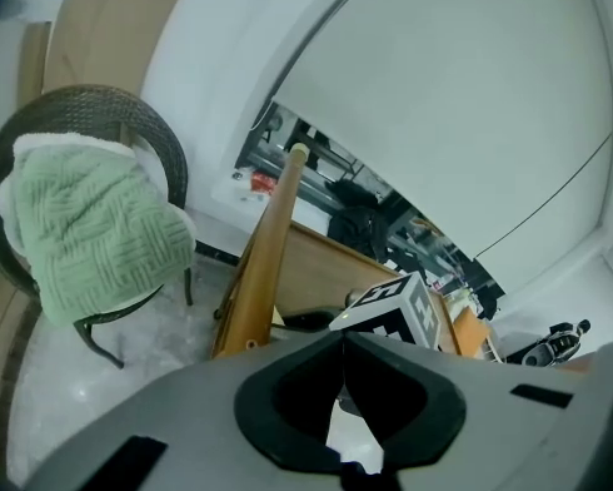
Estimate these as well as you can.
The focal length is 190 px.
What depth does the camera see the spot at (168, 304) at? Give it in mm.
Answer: 726
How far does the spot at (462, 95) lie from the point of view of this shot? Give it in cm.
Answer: 46.6
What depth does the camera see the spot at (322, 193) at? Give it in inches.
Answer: 42.2
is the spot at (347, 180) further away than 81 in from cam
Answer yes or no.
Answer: No.
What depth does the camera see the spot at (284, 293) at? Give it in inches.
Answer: 11.7
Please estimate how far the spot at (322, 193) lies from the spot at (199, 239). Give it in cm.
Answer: 68.8
